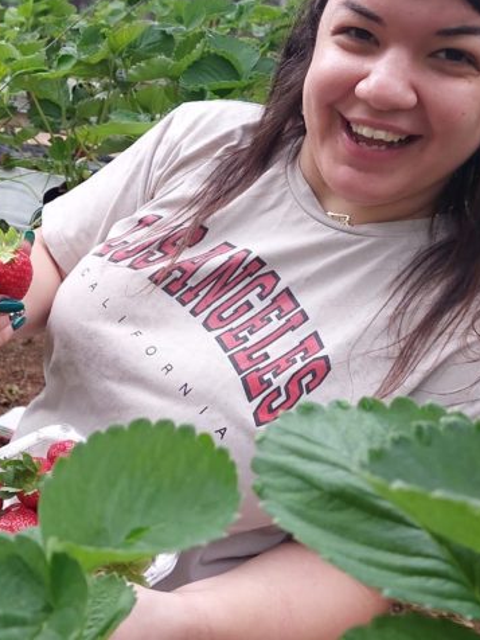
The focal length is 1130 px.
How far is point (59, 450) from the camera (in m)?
0.937
